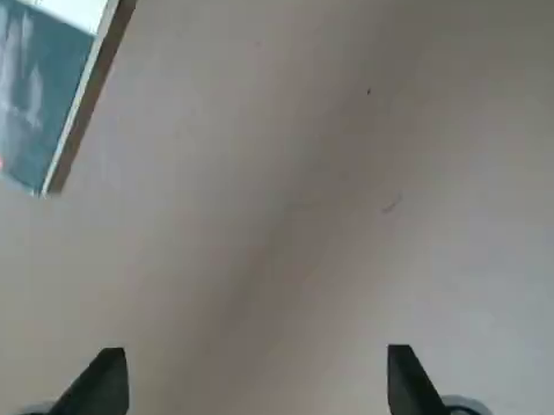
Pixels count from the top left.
Question: what in-plane offset gets the end effector aligned with the dark book in the wrist cam view
Answer: 247 millimetres to the left, 134 millimetres up

Question: If the end effector travels 200 millimetres straight along where it's pointed, does it stop short of the dark book? Yes or no?
Answer: Yes

